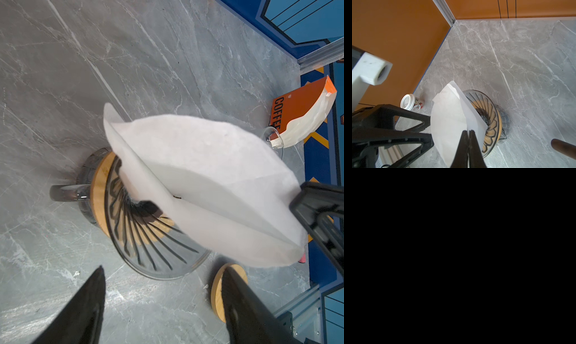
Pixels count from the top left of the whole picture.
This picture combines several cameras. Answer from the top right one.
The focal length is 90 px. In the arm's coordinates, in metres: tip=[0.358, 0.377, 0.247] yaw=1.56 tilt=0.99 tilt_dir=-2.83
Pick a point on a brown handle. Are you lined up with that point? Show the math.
Brown handle: at (570, 150)
Where the gripper would land, going straight down: (488, 132)
Error right in the image ≈ 0.121 m
Error up in the image ≈ -0.028 m
Image right, in the arm's axes = (cos(yaw), sin(yaw)) = (cos(1.56), sin(1.56)) = (0.011, 1.000)
Image up, in the arm's axes = (-sin(yaw), cos(yaw)) = (-1.000, 0.011)
Move = error right × image right + error up × image up = 0.121 × (0.011, 1.000) + (-0.028) × (-1.000, 0.011) = (0.029, 0.121) m
Goal = tip + move = (0.358, 0.377) + (0.029, 0.121) = (0.387, 0.498) m
Distance to move = √(0.029² + 0.121²) = 0.124 m
Lined up (within 0.02 m)? 0.124 ≥ 0.02, so no
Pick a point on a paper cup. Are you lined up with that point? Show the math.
Paper cup: at (411, 102)
Where the gripper would land, going straight down: (488, 132)
Error right in the image ≈ -0.343 m
Error up in the image ≈ 0.103 m
Image right, in the arm's axes = (cos(yaw), sin(yaw)) = (cos(1.56), sin(1.56)) = (0.011, 1.000)
Image up, in the arm's axes = (-sin(yaw), cos(yaw)) = (-1.000, 0.011)
Move = error right × image right + error up × image up = -0.343 × (0.011, 1.000) + 0.103 × (-1.000, 0.011) = (-0.107, -0.342) m
Goal = tip + move = (0.358, 0.377) + (-0.107, -0.342) = (0.251, 0.035) m
Distance to move = √((-0.107)² + (-0.342)²) = 0.358 m
Lined up (within 0.02 m)? 0.358 ≥ 0.02, so no
